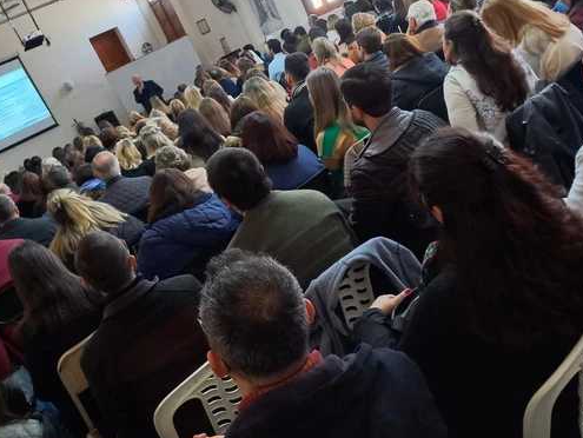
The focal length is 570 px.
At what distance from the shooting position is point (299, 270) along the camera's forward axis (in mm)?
1979

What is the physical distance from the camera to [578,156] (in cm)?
148

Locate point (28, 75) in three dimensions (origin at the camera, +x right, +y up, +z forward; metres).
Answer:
(-5.57, 3.04, 11.85)

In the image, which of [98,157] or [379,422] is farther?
[98,157]

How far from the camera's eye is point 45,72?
12106 millimetres

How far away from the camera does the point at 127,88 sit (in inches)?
458

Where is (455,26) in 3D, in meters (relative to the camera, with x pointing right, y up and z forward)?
(0.67, 0.79, 2.33)

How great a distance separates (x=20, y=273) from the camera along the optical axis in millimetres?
2192

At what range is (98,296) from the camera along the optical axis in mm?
2322

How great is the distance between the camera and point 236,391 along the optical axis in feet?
5.25

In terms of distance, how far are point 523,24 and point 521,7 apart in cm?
7

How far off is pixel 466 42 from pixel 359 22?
2513 mm

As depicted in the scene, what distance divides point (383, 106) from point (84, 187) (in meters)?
2.88

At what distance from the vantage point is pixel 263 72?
6.58 meters

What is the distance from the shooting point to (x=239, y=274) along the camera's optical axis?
105 centimetres

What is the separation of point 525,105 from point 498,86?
425mm

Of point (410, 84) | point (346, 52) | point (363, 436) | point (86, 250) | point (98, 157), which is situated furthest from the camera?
point (346, 52)

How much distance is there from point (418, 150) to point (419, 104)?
1.76 metres

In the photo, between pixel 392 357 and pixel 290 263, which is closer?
pixel 392 357

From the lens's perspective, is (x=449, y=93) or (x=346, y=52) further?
(x=346, y=52)

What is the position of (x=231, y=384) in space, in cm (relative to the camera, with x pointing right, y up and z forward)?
(-17, -45, 159)

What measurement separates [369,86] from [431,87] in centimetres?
85

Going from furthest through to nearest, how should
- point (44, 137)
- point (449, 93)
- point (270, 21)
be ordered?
point (44, 137), point (270, 21), point (449, 93)
